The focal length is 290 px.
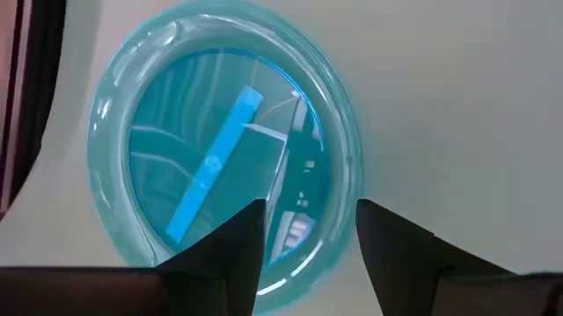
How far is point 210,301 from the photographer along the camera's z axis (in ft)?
0.16

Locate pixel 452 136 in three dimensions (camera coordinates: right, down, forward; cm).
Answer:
(7.3, -1.1, 12.2)

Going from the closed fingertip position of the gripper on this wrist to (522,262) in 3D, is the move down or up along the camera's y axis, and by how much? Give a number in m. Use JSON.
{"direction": "down", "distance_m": 0.024}

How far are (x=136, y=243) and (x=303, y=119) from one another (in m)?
0.13

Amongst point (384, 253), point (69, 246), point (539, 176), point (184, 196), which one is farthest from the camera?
point (69, 246)

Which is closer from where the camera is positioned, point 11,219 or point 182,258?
point 182,258

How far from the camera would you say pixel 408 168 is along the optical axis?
12.9 cm

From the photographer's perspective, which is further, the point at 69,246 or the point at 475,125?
the point at 69,246

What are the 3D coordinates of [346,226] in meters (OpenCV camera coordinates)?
(0.031, 0.033, 0.143)

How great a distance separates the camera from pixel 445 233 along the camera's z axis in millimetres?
127

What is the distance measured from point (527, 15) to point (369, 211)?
9.9 centimetres

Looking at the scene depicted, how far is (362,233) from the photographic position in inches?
3.80

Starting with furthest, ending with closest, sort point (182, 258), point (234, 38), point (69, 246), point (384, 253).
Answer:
point (69, 246)
point (234, 38)
point (384, 253)
point (182, 258)

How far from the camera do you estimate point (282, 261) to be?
0.15 meters

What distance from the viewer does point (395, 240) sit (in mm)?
75

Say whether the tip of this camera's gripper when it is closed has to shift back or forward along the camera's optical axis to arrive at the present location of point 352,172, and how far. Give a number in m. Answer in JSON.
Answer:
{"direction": "forward", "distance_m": 0.029}

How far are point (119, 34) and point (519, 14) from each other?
0.21m

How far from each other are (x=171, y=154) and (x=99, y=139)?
0.06 metres

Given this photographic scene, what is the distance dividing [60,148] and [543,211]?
0.29 meters

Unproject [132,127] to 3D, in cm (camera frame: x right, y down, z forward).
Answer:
(-9.5, -2.1, 17.7)

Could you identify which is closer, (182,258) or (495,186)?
(182,258)

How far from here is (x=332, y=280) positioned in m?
0.15

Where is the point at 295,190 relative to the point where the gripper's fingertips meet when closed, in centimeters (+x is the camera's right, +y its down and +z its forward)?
(-0.4, -0.4, 3.9)

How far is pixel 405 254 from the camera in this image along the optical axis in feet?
0.23

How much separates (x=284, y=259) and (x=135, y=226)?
100 mm

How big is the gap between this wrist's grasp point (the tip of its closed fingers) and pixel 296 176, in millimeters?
40

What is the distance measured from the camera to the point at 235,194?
159 mm
